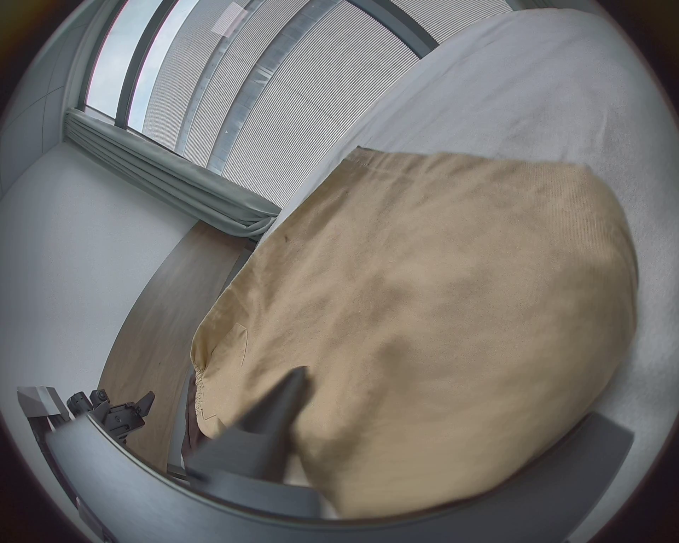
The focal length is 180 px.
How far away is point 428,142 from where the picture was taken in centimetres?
12.5

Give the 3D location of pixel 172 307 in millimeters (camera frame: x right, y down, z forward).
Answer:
(-856, 176, 723)

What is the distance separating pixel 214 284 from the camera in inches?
37.28

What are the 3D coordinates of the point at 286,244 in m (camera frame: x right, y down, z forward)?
(-0.071, -0.038, 0.240)

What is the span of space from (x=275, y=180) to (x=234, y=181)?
29.3cm

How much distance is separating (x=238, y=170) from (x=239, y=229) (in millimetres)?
383

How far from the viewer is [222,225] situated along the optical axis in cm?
105.9

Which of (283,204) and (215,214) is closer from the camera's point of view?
(215,214)

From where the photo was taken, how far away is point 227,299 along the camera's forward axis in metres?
0.28

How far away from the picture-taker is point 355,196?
19.2 centimetres

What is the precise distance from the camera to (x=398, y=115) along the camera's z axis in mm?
230

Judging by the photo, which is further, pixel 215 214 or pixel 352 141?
pixel 215 214

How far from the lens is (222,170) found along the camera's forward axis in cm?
98.0

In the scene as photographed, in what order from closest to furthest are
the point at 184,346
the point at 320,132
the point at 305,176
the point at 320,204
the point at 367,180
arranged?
the point at 367,180
the point at 320,204
the point at 184,346
the point at 320,132
the point at 305,176

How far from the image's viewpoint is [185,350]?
66.5 centimetres

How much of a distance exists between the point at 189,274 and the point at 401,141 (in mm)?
1174

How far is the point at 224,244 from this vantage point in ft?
3.62

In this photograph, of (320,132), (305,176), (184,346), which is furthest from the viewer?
(305,176)

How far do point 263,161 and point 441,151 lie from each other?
116.9 cm

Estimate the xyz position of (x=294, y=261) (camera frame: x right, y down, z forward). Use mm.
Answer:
(-56, -14, 225)

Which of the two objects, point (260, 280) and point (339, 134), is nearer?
point (260, 280)

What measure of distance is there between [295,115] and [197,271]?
1047 millimetres

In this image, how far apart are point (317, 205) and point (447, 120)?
170 mm
